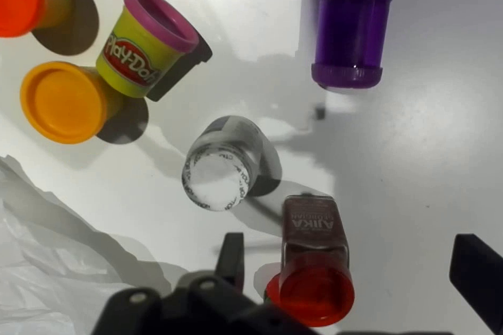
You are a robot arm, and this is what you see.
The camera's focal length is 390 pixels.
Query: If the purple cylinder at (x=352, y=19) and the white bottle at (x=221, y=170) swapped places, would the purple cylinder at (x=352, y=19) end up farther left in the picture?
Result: yes
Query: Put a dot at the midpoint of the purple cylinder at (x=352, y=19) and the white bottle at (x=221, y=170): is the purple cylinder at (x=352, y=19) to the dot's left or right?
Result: right
